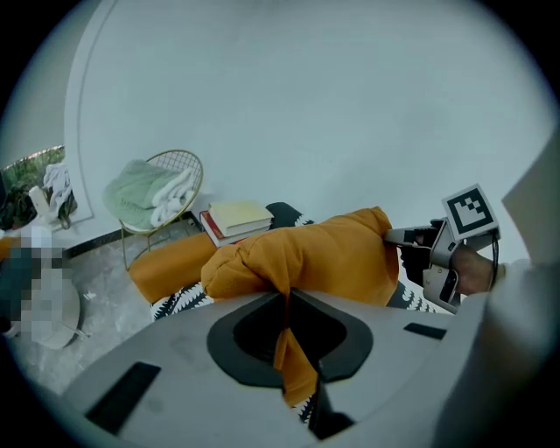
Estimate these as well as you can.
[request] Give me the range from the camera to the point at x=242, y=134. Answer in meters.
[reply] 0.723
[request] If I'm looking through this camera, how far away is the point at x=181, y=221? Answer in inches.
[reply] 45.4
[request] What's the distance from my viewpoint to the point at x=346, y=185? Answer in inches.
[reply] 20.0
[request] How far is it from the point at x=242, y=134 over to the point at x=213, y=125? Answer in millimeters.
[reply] 416
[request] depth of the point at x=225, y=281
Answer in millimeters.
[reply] 95
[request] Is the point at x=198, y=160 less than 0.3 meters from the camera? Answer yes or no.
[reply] No.
